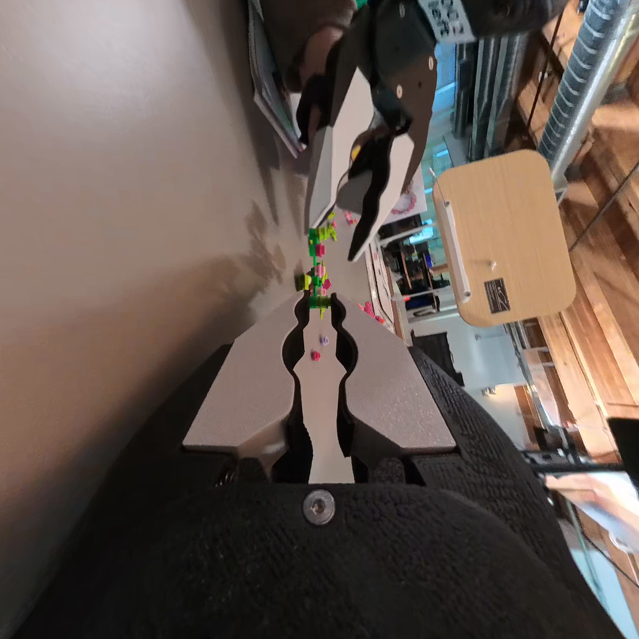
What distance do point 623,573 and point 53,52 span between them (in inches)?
297.57

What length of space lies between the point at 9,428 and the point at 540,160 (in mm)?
801

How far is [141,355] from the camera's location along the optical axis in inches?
3.37

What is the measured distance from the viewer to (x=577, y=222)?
4014mm

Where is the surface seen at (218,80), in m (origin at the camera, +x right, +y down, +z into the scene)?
(-0.060, -0.141, 0.160)

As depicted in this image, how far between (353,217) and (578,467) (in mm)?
614

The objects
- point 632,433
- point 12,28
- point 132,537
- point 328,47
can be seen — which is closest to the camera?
point 132,537

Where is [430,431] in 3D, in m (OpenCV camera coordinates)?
(0.027, 0.028, 0.068)

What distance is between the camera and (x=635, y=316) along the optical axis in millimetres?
3435

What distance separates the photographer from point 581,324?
15.233ft

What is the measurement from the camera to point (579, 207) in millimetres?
4032

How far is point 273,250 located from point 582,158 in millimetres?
5974

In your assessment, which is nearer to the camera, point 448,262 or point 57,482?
point 57,482

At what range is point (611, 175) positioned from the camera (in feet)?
11.710

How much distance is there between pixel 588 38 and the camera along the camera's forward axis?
228.6cm

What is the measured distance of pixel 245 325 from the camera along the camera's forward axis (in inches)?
5.38

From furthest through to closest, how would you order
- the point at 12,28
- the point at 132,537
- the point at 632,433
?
the point at 632,433
the point at 12,28
the point at 132,537

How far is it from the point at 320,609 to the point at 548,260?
72.1 cm

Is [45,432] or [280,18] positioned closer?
[45,432]

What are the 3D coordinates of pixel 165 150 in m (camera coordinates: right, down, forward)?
(-0.064, -0.070, 0.112)

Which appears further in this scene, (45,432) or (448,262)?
(448,262)

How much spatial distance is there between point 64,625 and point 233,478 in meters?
0.029

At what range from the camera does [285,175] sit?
0.750 ft
